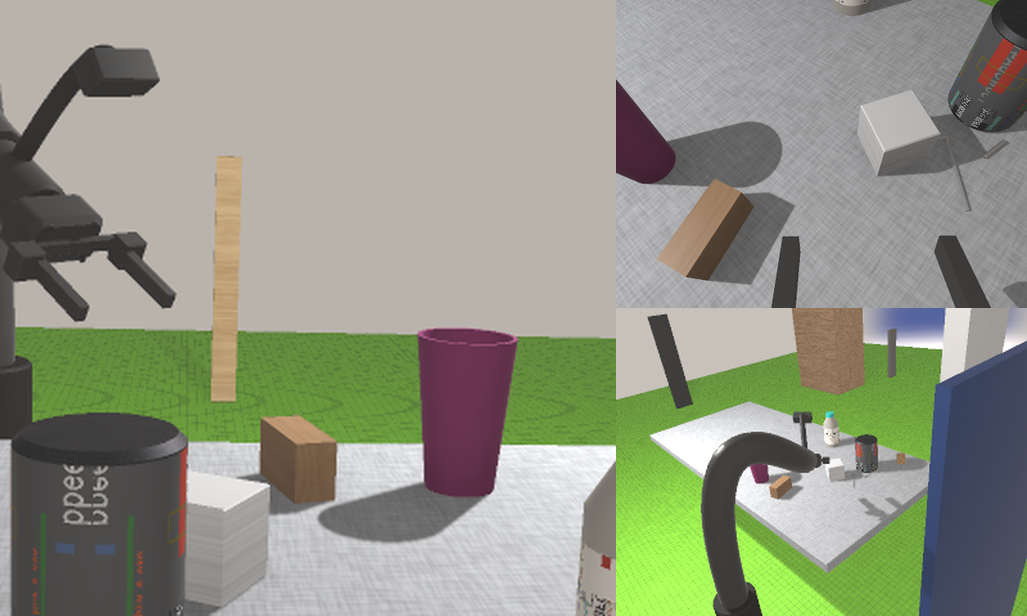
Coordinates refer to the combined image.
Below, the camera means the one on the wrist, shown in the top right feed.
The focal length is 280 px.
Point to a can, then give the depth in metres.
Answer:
[995,72], 0.233 metres

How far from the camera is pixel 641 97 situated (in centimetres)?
34.4

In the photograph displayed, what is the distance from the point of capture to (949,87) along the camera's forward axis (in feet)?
1.063

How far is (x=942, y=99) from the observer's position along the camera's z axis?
0.317 m

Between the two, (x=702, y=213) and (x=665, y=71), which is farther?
(x=665, y=71)

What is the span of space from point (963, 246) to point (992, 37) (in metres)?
0.173

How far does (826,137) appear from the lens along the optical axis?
0.303 m

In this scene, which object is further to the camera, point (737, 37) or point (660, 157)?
point (737, 37)

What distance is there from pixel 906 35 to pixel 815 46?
4.70 inches

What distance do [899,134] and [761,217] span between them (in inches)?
5.78

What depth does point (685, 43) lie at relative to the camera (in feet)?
1.262

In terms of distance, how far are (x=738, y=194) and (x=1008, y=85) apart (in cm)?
24.2

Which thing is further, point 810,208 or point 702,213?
point 810,208

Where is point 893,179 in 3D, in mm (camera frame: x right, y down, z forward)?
(70, 26, 275)

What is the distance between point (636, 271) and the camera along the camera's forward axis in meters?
0.249

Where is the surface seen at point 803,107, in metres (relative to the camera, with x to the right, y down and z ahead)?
(-0.021, -0.054, 0.323)

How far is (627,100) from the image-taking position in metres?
0.222

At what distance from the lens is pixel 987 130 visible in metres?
0.287

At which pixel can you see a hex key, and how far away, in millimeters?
(955, 172), 272 millimeters

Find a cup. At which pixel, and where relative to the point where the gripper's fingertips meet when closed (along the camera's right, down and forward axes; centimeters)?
(639, 143), offset (-17.6, -4.8, 11.5)

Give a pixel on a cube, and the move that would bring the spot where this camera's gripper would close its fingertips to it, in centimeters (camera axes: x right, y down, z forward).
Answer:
(896, 131), offset (4.4, -5.8, 11.6)

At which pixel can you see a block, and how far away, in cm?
(707, 232), 22.1 cm
